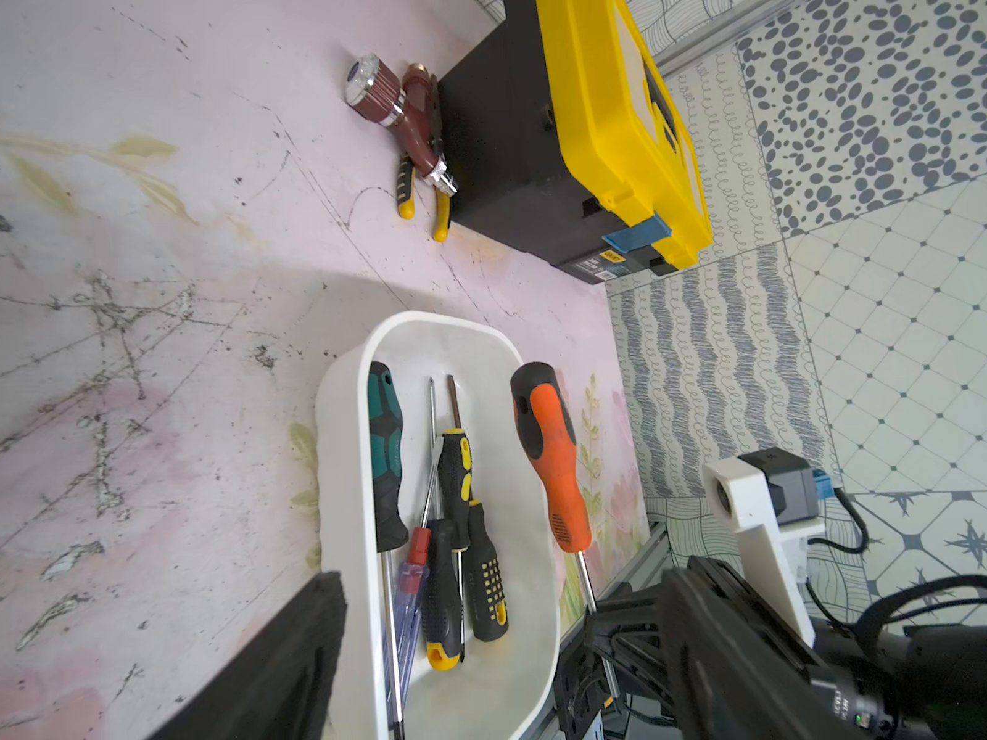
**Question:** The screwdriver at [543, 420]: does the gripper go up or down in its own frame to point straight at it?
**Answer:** down

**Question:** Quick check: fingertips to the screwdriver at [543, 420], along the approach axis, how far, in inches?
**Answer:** 4.9in

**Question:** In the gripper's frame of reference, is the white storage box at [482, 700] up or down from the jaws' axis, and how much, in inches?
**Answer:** 9.1in down

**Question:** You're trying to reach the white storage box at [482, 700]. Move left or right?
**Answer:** left

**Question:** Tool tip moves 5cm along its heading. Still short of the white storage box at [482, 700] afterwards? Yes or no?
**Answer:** yes

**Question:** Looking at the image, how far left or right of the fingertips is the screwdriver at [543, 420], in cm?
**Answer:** 2.3cm to the right

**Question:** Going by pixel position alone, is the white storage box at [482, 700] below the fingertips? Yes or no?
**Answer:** yes

